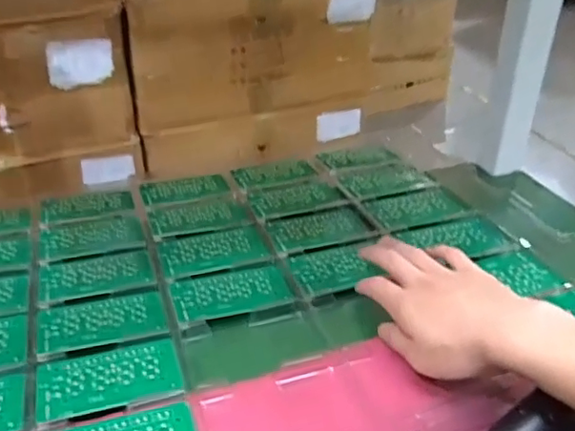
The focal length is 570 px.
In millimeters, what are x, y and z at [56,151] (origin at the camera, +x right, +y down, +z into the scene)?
(-433, -121, 1046)

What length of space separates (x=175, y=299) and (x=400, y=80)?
240.6 cm

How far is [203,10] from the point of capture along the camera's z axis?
104.4 cm

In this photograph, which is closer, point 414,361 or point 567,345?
point 567,345

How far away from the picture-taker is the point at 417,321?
0.42 meters

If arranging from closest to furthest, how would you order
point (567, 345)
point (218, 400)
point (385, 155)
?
point (567, 345)
point (218, 400)
point (385, 155)

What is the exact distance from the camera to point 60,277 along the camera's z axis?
0.54m

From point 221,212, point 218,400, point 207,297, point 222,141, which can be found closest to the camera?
point 218,400

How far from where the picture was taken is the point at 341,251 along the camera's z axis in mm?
573

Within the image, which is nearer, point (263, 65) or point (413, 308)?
point (413, 308)

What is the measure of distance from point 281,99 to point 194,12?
0.26 m

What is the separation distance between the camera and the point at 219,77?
1.13 metres

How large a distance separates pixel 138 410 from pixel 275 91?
877mm

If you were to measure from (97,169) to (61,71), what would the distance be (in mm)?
201

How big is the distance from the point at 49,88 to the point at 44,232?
49.0 cm

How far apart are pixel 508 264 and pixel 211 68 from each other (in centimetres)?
74.6

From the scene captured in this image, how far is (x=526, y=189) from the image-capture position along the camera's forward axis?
2.268 ft

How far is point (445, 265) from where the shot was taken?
479mm

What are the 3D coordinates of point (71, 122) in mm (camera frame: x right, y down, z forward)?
(-402, -173, 1038)

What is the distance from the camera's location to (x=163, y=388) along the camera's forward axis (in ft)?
1.40

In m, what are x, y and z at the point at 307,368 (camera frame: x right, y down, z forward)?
(0.016, 0.121, 0.453)

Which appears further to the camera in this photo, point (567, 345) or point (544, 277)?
point (544, 277)

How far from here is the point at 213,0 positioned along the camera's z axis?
1.04 meters
